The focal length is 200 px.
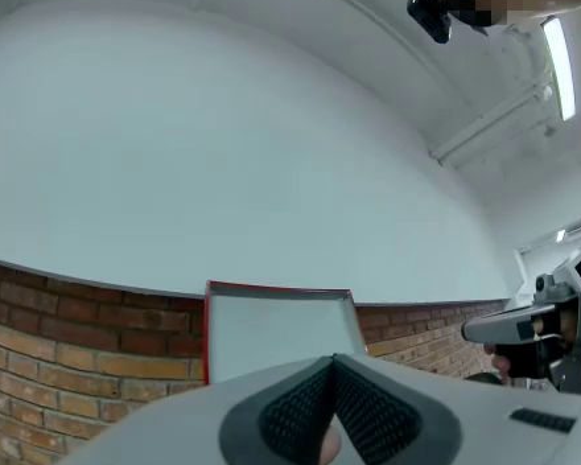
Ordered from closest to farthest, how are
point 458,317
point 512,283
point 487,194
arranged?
point 458,317, point 512,283, point 487,194

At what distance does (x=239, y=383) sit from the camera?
0.07 m

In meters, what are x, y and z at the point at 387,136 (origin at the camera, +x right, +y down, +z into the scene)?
(0.613, -0.657, 1.168)

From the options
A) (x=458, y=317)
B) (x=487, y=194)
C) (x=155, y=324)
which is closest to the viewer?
(x=155, y=324)

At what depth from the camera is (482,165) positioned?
1.92 m

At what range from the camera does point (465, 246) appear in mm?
1163

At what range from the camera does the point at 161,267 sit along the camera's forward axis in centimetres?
37.6

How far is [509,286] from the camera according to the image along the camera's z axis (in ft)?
5.34

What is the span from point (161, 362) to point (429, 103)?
2467 millimetres

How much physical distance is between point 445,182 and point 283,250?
179.1cm

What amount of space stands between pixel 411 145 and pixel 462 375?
5.731 ft

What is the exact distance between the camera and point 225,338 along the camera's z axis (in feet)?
1.15

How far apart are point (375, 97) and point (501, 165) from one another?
232.6 centimetres

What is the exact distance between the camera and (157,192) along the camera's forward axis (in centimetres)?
43.1

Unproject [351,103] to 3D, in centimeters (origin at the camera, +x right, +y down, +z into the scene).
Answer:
(35.2, -83.0, 112.7)

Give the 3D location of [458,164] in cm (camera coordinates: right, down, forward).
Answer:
(208.8, -95.5, 194.8)

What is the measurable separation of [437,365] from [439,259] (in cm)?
58.7

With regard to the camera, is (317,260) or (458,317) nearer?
(317,260)

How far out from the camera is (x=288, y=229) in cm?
54.0

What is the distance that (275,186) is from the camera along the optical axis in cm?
58.2

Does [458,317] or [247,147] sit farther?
[458,317]

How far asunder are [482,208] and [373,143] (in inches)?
103.62
